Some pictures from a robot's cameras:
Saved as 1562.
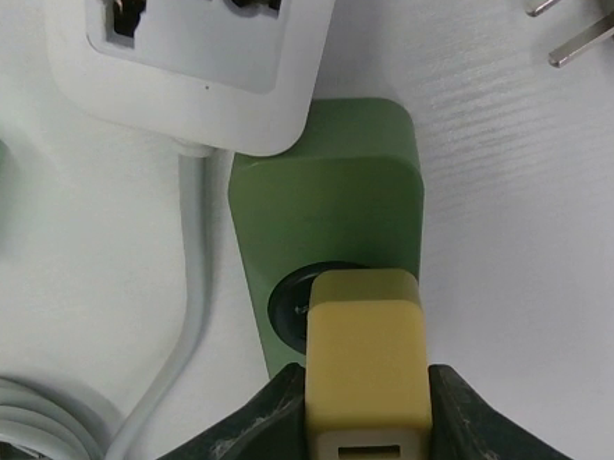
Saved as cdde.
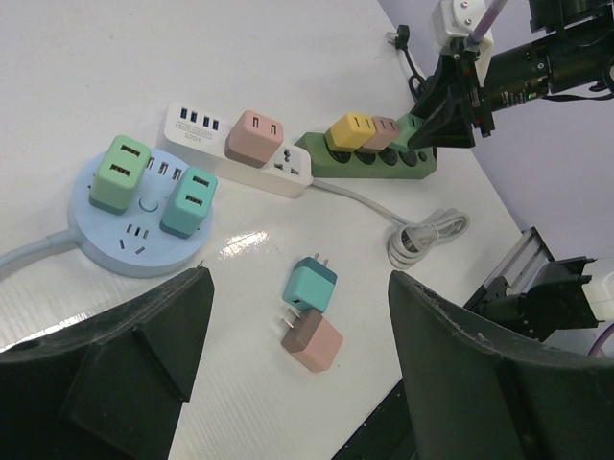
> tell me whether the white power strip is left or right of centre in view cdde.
Left
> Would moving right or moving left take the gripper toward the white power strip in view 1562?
Left
